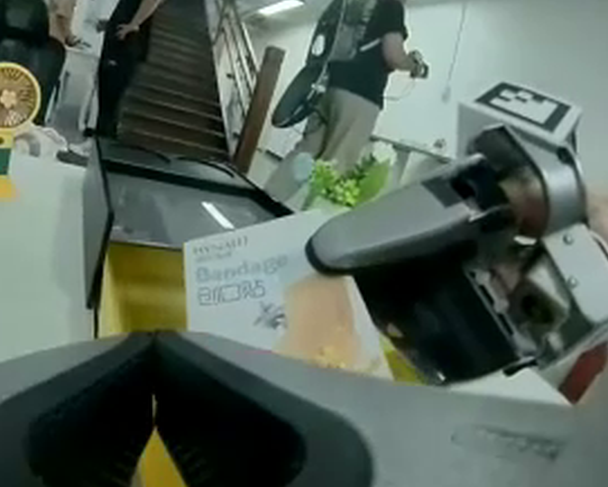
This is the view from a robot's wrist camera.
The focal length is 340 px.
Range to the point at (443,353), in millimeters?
207
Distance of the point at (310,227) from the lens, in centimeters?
20.1
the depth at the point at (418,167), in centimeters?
312.3
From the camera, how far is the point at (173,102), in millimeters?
3207
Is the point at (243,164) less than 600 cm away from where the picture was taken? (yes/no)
yes
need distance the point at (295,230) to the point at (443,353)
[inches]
4.3
